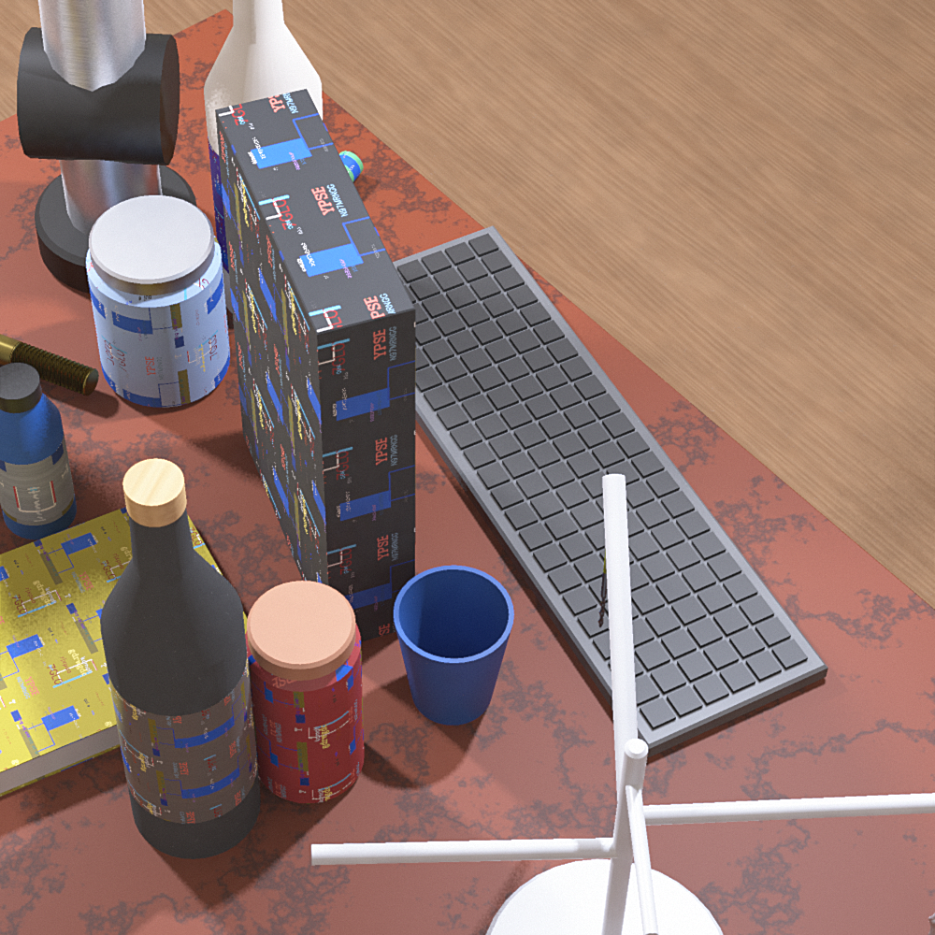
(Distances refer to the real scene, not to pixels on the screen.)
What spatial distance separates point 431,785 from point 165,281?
365mm

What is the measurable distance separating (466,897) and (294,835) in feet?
0.357

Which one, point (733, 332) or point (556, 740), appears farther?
point (733, 332)

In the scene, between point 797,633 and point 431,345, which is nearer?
point 797,633

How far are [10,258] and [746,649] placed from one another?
0.607m

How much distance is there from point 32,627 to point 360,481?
0.244 metres

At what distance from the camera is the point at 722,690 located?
1.435 metres

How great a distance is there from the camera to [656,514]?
1521mm

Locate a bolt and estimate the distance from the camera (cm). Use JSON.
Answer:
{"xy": [50, 366], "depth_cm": 158.6}

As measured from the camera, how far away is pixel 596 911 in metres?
1.340

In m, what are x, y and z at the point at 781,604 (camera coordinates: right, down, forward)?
(0.199, 0.087, 1.498)

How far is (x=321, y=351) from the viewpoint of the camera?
4.121 feet

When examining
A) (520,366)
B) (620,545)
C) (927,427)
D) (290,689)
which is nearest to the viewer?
(620,545)

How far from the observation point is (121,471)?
1558 mm

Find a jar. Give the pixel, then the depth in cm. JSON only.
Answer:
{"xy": [158, 301], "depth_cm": 151.1}

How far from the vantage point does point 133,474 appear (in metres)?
1.168

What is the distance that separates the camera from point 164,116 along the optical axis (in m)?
1.565

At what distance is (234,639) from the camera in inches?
48.97

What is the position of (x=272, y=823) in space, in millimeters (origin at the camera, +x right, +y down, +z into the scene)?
(-115, 210, 1389)
